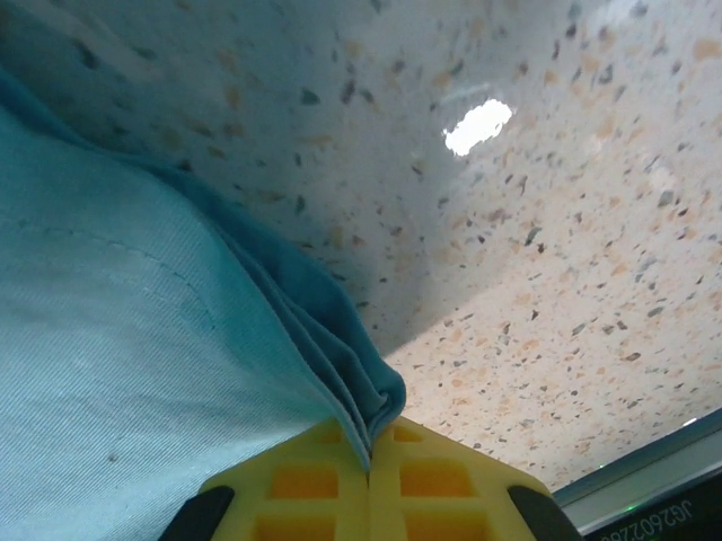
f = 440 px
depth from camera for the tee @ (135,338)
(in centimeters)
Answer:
about 8.3 centimeters
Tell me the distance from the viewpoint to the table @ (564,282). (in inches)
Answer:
about 3.8 inches
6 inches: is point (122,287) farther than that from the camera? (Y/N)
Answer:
N
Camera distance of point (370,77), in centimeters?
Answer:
about 6.4 centimeters
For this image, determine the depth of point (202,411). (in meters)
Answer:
about 0.096 meters
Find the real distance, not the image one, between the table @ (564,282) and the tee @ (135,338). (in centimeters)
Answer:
about 8.8 centimeters
